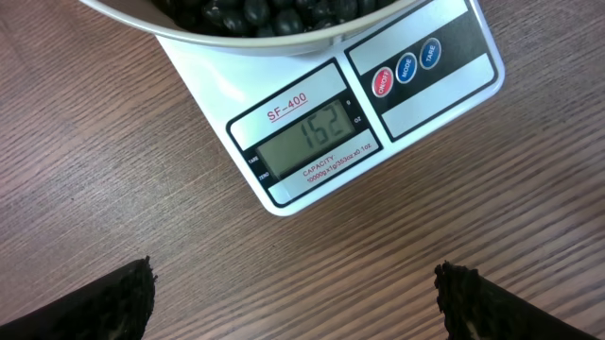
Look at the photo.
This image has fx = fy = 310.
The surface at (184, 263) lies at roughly 19.2 cm from the camera.
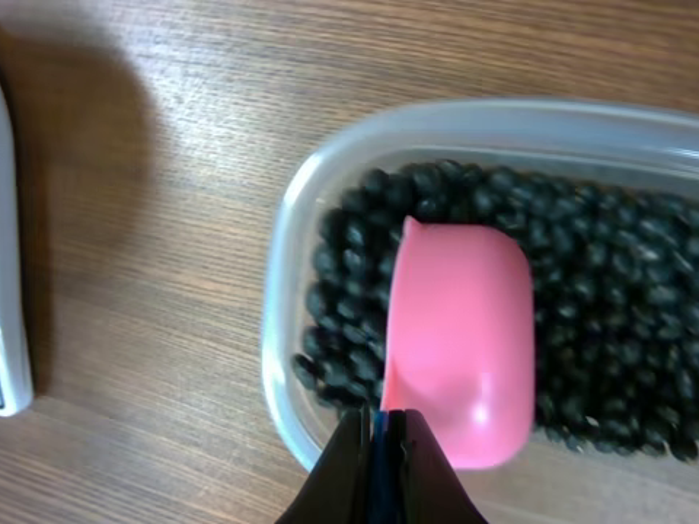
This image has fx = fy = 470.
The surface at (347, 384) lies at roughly 13.9 cm from the camera.
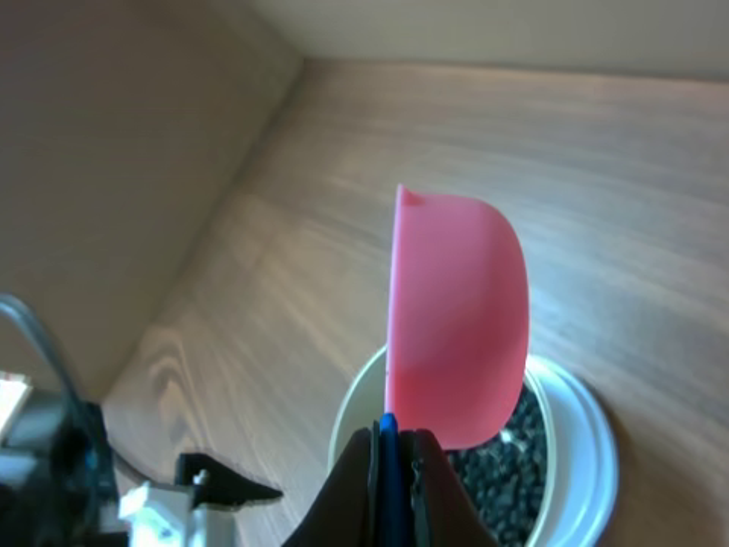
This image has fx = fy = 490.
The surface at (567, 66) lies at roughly 47.2 cm from the camera.
